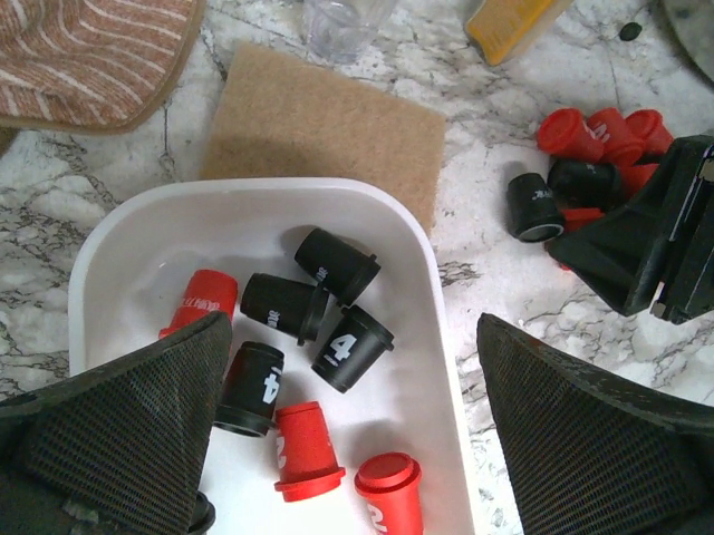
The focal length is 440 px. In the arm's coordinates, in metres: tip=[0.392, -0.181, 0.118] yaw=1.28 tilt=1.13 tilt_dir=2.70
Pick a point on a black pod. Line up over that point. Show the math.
Black pod: at (360, 339)
Going straight down, the gripper lands at: (295, 339)
Error right in the image ≈ 0.033 m
Error up in the image ≈ 0.001 m
Image right, in the arm's axes = (cos(yaw), sin(yaw)) = (cos(1.28), sin(1.28)) = (0.287, 0.958)
Image up, in the arm's axes = (-sin(yaw), cos(yaw)) = (-0.958, 0.287)
Move = error right × image right + error up × image up = 0.033 × (0.287, 0.958) + 0.001 × (-0.958, 0.287) = (0.009, 0.032) m
New position = tip + move = (0.392, -0.181) + (0.009, 0.032) = (0.401, -0.149) m
Distance to move = √(0.009² + 0.032²) = 0.033 m
Already lined up (within 0.02 m)? 0.033 ≥ 0.02, so no
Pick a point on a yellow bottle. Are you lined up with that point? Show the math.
Yellow bottle: at (504, 27)
Going straight down, the gripper lands at: (295, 339)
Error right in the image ≈ 0.142 m
Error up in the image ≈ 0.225 m
Image right, in the arm's axes = (cos(yaw), sin(yaw)) = (cos(1.28), sin(1.28)) = (0.287, 0.958)
Image up, in the arm's axes = (-sin(yaw), cos(yaw)) = (-0.958, 0.287)
Move = error right × image right + error up × image up = 0.142 × (0.287, 0.958) + 0.225 × (-0.958, 0.287) = (-0.175, 0.201) m
New position = tip + move = (0.392, -0.181) + (-0.175, 0.201) = (0.217, 0.020) m
Distance to move = √((-0.175)² + 0.201²) = 0.267 m
Lined up (within 0.02 m)? 0.267 ≥ 0.02, so no
